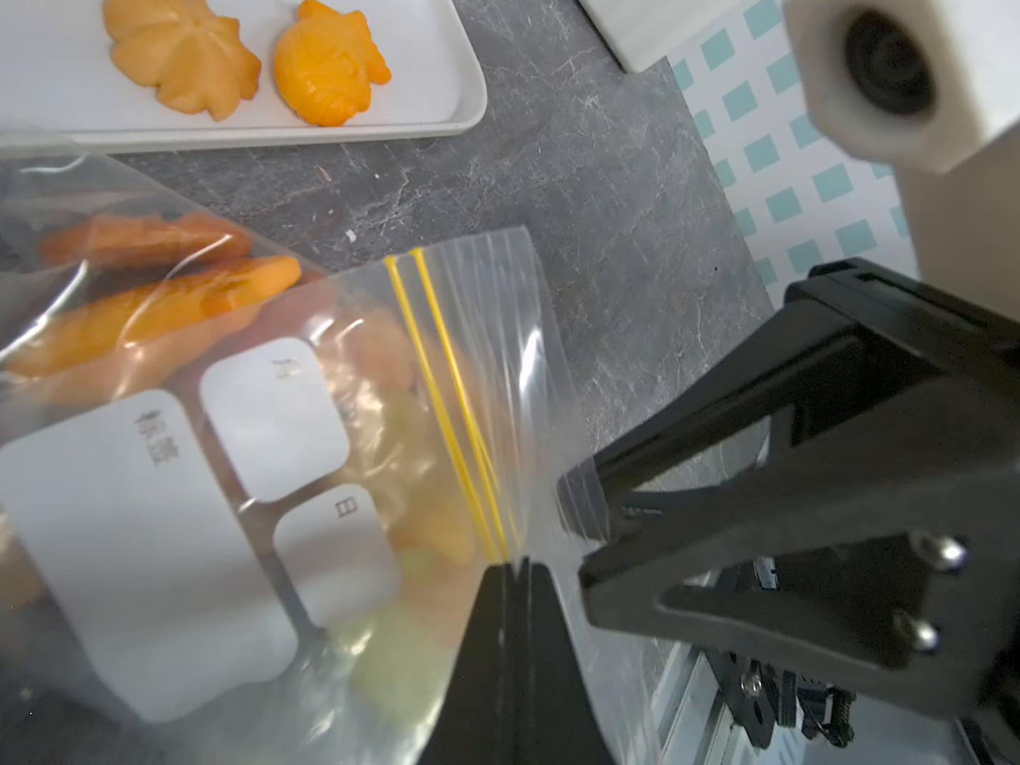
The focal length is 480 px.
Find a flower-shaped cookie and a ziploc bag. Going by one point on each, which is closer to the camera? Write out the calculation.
Flower-shaped cookie: at (180, 50), depth: about 15.0 cm
Ziploc bag: at (208, 517), depth: about 9.6 cm
Comparison: 9.6 < 15.0
Answer: ziploc bag
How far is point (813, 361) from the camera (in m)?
0.116
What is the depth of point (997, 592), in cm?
8.4
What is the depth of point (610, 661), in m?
0.215
